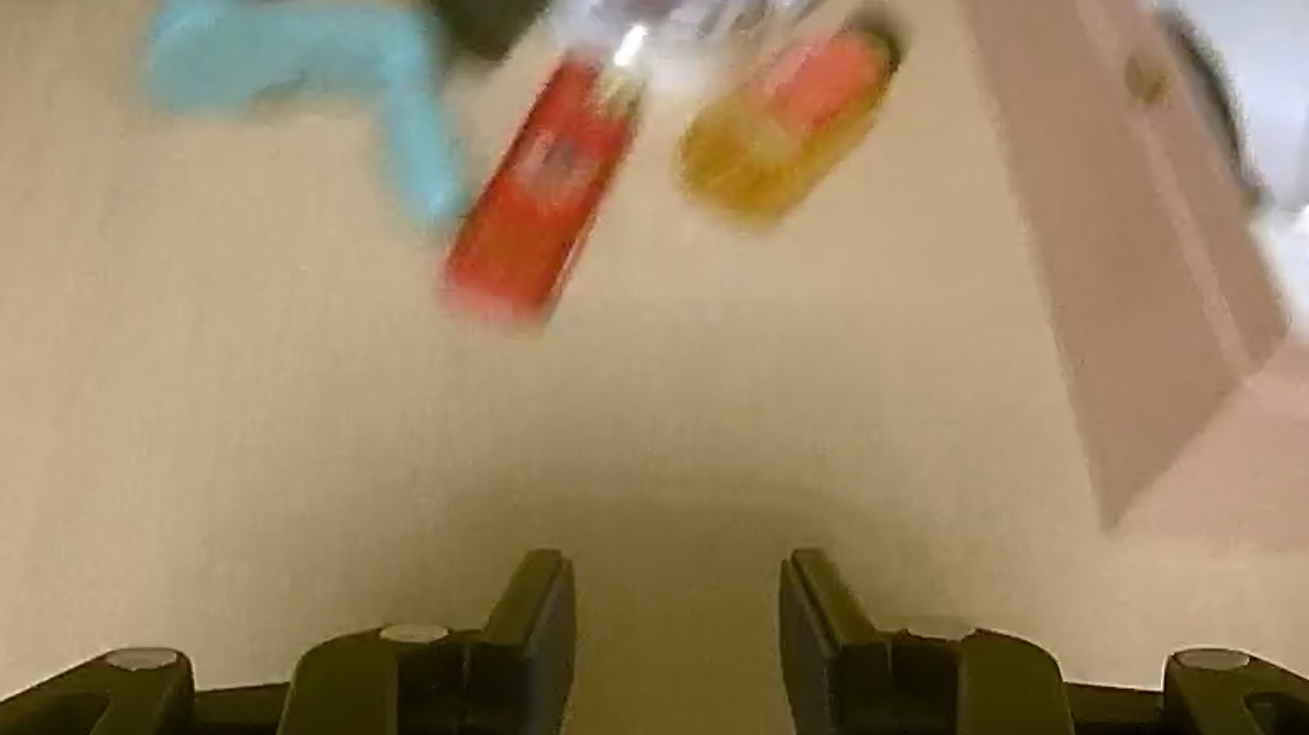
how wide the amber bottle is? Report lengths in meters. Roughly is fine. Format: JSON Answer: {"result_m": 0.03}
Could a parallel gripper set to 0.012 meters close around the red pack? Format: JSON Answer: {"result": false}
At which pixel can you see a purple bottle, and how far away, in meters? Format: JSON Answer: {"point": null, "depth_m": null}
